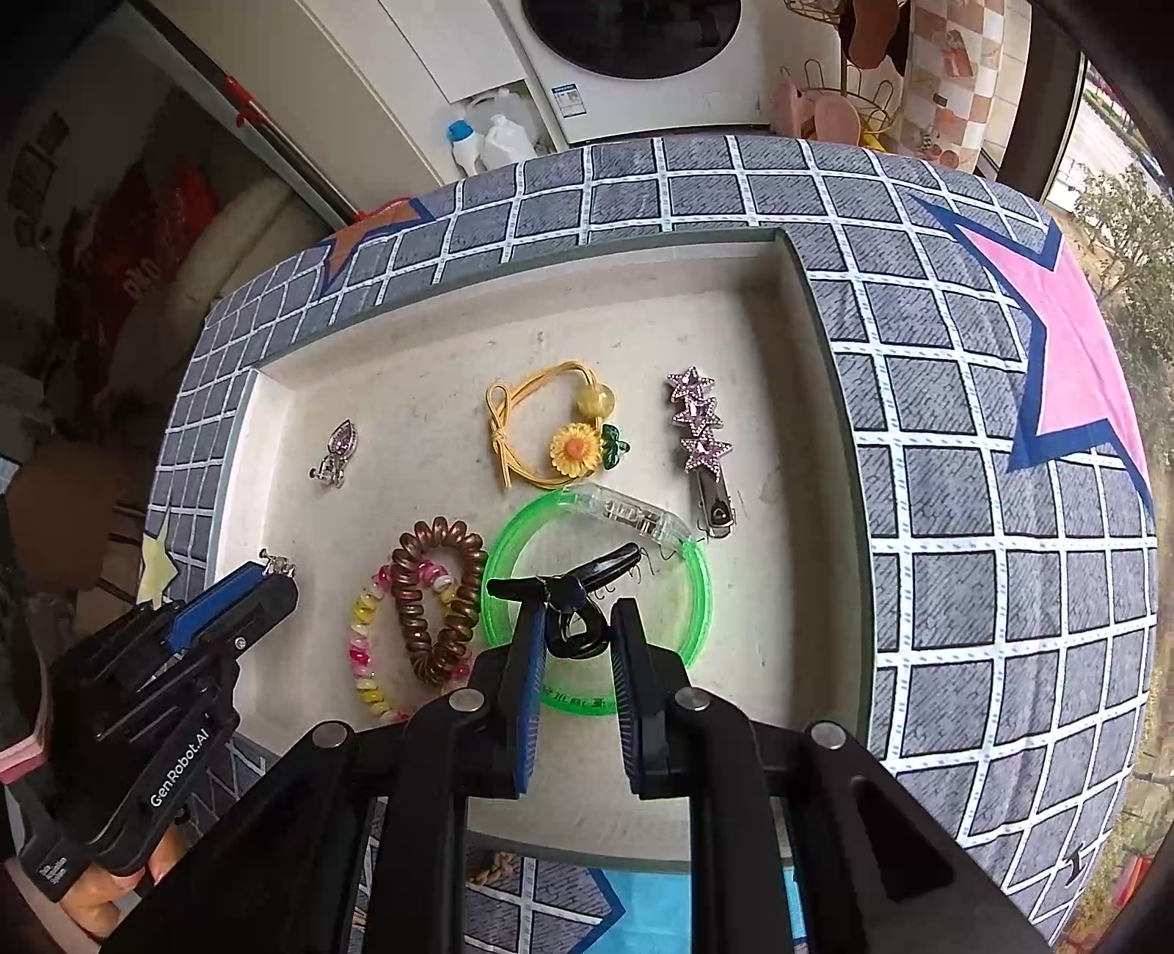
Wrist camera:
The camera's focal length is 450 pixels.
What displacement of the yellow sunflower charm at x=577, y=448, in camera-frame left/right, up/down and forward/back, would make it coincide with the shallow tray at x=789, y=650?
Answer: Right 6.8 centimetres / down 6.6 centimetres / back 2.6 centimetres.
Would the yellow sunflower charm at x=577, y=448 be narrow enough for fingers opened to 4 centimetres?
Answer: Yes.
